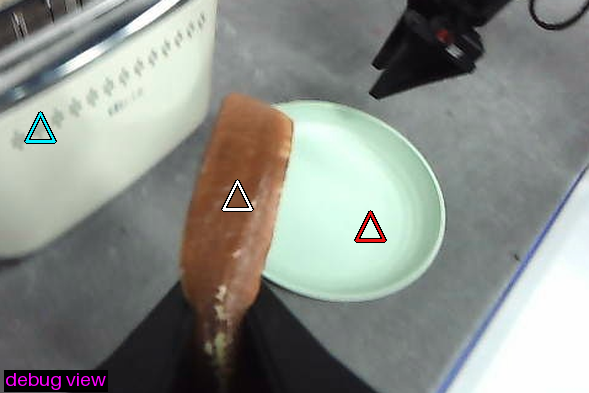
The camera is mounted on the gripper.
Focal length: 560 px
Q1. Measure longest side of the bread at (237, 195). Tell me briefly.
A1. Somewhere around 5.0 centimeters.

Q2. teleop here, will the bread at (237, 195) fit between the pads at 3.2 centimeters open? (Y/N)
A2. Y

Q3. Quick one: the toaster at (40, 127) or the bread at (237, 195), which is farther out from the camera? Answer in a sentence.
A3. That would be the toaster.

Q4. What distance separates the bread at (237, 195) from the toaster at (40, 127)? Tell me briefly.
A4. Looks like 26.2 centimeters.

